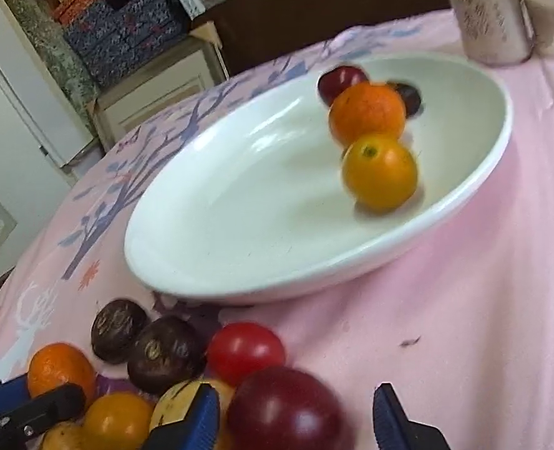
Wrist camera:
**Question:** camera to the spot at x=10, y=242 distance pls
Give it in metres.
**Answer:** 1.153 metres

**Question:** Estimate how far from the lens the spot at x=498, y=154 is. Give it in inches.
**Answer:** 5.5 inches

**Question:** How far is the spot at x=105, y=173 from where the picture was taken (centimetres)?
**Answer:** 57.2 centimetres

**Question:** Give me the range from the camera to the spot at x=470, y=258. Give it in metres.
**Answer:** 0.150 metres

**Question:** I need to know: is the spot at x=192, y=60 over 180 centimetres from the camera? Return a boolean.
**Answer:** false

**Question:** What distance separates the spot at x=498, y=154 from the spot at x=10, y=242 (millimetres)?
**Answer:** 1462 millimetres

